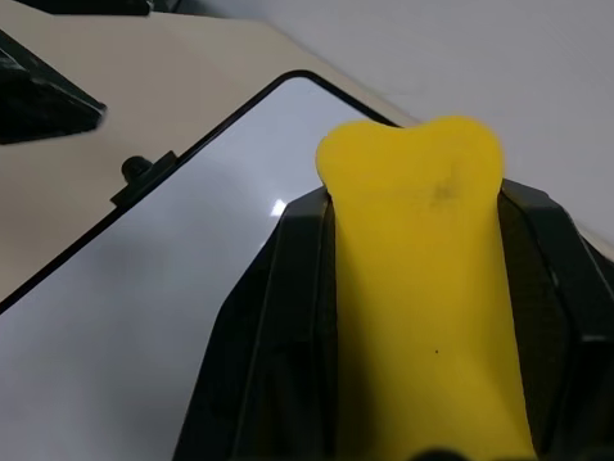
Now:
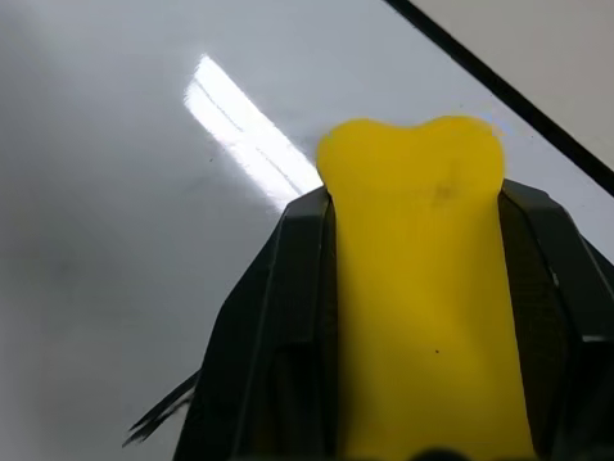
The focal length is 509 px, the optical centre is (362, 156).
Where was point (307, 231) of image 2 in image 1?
on the gripper
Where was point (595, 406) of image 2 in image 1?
on the gripper
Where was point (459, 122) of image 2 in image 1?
moved
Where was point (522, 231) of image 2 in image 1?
on the gripper
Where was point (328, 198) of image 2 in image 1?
on the gripper
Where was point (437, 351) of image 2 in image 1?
moved
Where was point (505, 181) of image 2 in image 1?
on the gripper
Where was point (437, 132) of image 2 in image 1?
moved
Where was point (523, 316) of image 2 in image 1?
on the gripper
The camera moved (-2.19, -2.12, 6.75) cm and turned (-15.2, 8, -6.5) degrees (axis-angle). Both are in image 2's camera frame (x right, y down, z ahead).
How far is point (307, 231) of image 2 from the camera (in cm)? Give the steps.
In image 1: it moves with the camera, so can't triangulate
Depth by eye ≈ 7.9 cm
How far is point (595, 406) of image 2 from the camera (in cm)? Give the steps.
In image 1: it moves with the camera, so can't triangulate
Depth by eye ≈ 6.4 cm
